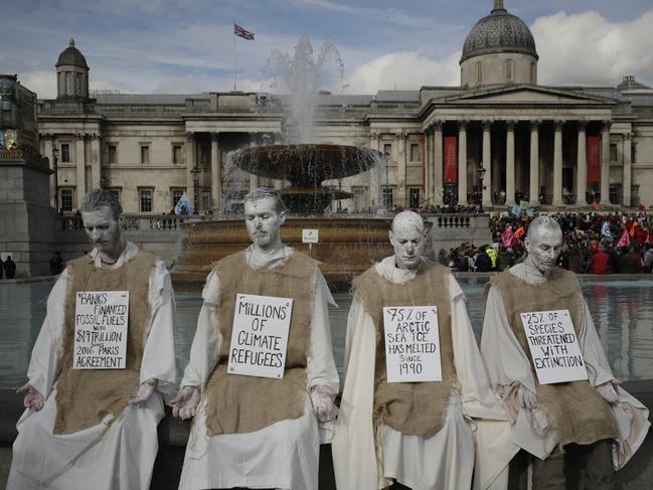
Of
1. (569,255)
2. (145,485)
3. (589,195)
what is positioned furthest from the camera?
(589,195)

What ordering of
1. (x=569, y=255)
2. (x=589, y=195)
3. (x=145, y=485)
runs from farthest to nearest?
(x=589, y=195)
(x=569, y=255)
(x=145, y=485)

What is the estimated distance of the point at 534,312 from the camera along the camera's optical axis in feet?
13.5

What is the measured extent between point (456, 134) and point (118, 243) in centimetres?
5561

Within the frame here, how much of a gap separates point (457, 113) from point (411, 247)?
53.3 m

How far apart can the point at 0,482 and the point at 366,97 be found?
7106 centimetres

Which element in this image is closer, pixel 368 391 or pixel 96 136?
pixel 368 391

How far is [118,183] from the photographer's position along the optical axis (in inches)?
2426

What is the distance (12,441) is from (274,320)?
1594 millimetres

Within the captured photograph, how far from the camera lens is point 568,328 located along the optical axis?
4.12 meters

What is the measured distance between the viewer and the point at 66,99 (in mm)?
61469

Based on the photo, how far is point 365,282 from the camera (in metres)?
4.07

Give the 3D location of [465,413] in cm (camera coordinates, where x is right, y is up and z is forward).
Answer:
(75, -91, 380)

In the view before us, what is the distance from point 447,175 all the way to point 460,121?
4376mm

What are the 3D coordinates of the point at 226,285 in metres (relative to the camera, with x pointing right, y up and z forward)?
(-0.57, -0.23, 3.97)

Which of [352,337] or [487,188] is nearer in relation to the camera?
[352,337]

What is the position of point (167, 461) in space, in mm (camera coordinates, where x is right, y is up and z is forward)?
(-887, -1207, 3908)

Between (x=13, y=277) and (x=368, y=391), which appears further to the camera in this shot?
(x=13, y=277)

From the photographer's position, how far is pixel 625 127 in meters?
61.5

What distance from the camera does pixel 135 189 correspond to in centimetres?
6206

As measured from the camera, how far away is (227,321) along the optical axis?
3932mm

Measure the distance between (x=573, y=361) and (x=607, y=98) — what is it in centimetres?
5804

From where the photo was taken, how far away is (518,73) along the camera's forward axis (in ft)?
200
